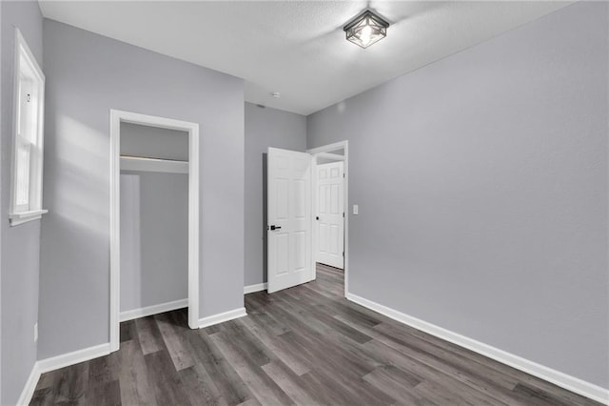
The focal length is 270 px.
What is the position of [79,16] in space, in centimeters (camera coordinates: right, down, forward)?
(-180, -149, 216)

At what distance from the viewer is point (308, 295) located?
3.85 m

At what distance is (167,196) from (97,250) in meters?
1.11

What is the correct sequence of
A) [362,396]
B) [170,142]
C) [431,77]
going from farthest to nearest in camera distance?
[170,142] → [431,77] → [362,396]

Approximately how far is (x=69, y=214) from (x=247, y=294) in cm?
234

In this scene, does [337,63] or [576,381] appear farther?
[337,63]

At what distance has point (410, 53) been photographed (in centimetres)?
266

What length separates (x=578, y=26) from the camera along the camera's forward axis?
1.96m

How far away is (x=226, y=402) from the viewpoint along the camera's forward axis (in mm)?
1835

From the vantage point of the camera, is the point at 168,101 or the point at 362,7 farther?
the point at 168,101

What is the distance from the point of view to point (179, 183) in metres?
3.42

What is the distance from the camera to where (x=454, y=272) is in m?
2.64

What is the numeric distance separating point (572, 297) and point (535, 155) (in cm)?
109

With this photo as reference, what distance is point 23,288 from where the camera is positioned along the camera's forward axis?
1771mm

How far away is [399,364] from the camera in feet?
7.45

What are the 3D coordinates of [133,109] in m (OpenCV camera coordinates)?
(-1.61, -0.88, 2.55)

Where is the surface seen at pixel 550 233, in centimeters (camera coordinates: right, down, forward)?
(190, 23, 209)

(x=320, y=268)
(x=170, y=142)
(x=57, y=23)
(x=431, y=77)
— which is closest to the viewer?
(x=57, y=23)

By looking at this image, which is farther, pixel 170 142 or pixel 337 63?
pixel 170 142

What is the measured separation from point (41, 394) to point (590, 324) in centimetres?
391

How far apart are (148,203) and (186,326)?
1483 mm

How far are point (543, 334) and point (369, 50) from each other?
2.82m

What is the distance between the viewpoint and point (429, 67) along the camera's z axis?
2850mm
